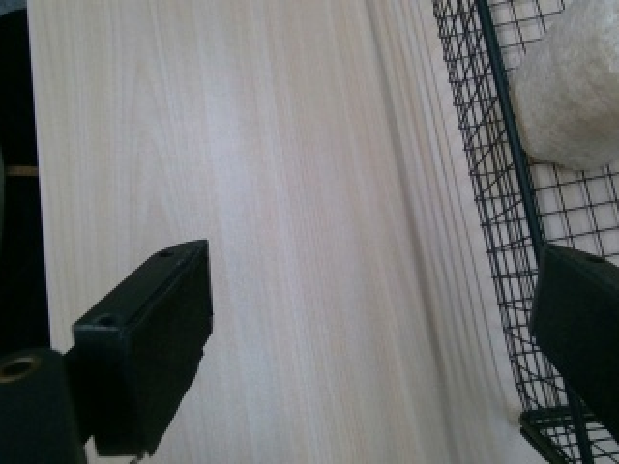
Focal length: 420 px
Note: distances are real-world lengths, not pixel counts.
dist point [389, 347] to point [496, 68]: 0.137m
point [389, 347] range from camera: 0.212m
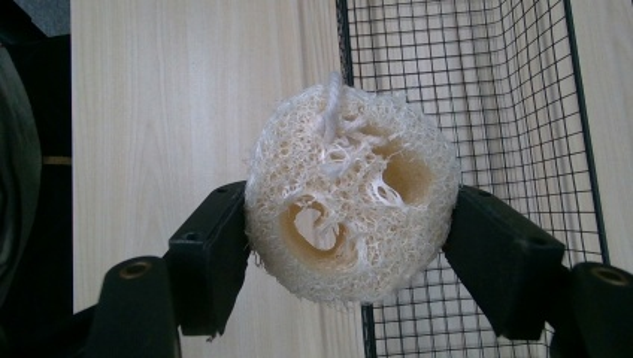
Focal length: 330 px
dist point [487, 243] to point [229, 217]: 0.061m
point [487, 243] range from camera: 0.076m
